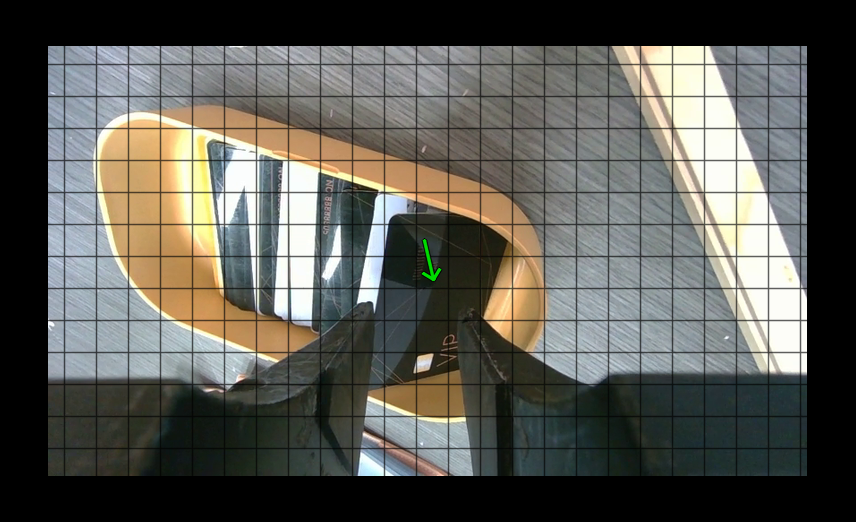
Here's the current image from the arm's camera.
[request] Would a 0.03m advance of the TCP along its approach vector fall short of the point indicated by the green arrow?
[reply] no
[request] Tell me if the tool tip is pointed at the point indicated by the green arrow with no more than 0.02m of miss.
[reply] yes
